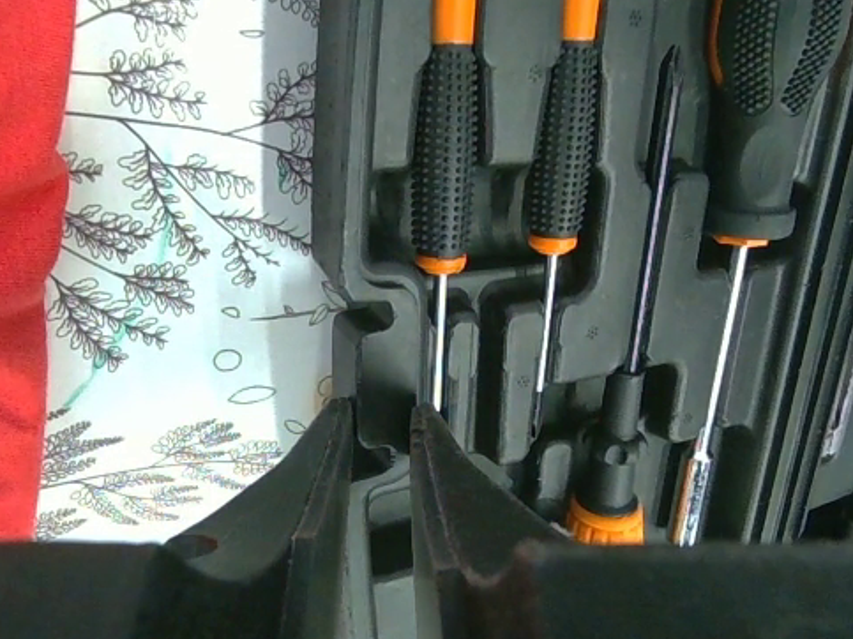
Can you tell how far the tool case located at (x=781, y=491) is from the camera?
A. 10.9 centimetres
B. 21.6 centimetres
B
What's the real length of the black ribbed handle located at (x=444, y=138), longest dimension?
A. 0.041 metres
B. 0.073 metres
A
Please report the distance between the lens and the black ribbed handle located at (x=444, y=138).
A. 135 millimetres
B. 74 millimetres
A
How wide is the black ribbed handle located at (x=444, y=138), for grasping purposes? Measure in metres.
0.013 metres
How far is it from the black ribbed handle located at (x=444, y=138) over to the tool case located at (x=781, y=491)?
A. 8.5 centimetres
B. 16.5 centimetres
B
